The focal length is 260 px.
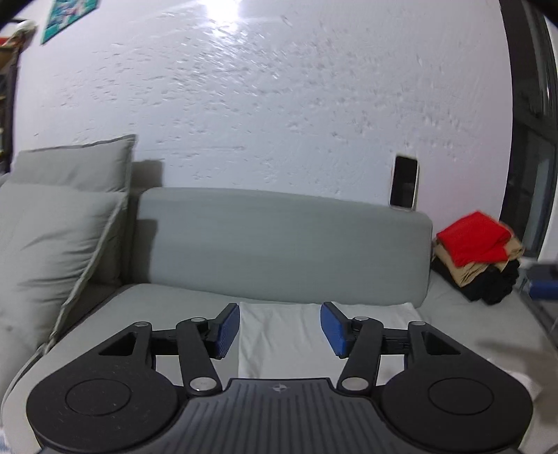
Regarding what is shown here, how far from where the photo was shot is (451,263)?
567 mm

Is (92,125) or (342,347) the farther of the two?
(92,125)

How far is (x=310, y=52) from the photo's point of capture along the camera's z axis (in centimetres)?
57.6

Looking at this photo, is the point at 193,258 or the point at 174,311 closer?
the point at 174,311

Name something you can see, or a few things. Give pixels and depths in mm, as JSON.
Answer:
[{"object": "backrest", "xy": [286, 244], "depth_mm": 633}, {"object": "grey sofa seat", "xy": [115, 307], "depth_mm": 512}, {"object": "dark phone", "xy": [404, 183], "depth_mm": 657}, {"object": "white garment", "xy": [279, 335], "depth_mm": 490}]

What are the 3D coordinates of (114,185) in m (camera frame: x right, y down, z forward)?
(-0.476, -0.176, 0.607)

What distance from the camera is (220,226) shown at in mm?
649

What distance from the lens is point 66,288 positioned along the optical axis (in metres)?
0.427

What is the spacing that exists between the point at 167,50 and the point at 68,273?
0.726m

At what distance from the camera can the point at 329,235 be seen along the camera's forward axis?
624 mm

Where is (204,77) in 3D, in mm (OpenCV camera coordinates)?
(-236, -512, 631)

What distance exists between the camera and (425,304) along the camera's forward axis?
22.96 inches

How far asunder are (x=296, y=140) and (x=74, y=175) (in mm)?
701

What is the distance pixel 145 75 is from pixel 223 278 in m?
0.721

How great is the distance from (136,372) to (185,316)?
1.655 feet

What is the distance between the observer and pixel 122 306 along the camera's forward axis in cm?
52.2

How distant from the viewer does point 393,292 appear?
0.609 m
